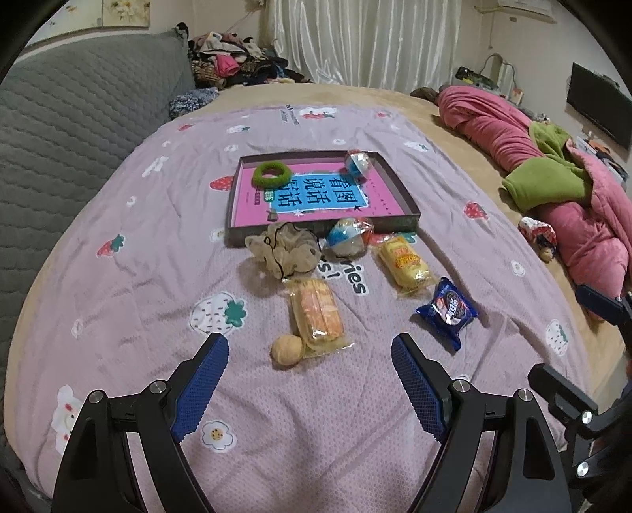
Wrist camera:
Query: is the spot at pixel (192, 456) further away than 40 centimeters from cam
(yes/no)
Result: No.
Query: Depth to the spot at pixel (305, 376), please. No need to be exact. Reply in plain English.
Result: It's roughly 23 centimeters from the lens.
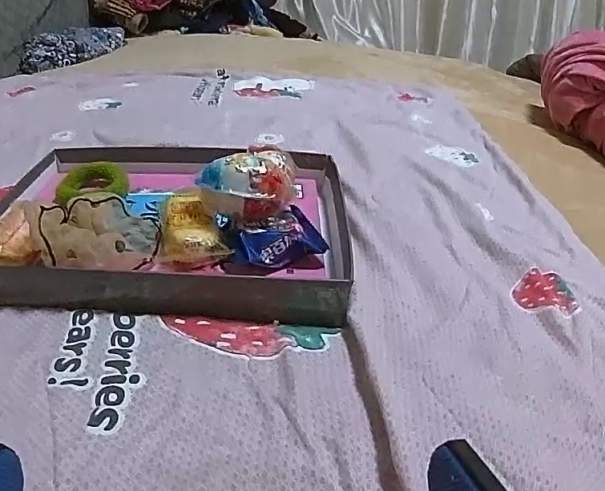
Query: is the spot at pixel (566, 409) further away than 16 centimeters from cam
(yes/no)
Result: Yes.
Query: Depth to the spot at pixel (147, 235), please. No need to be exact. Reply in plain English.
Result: It's roughly 37 centimeters from the lens.
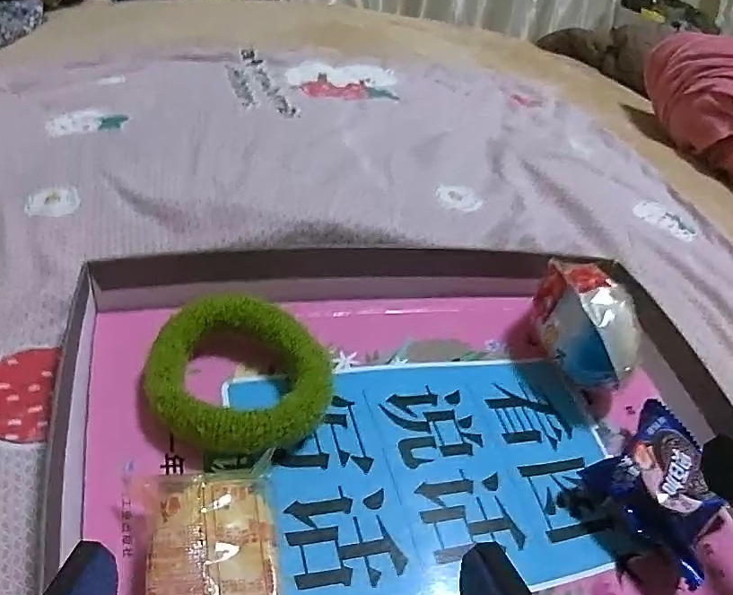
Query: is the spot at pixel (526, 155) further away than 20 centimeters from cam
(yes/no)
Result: Yes.
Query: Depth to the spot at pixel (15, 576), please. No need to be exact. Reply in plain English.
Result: It's roughly 14 centimeters from the lens.
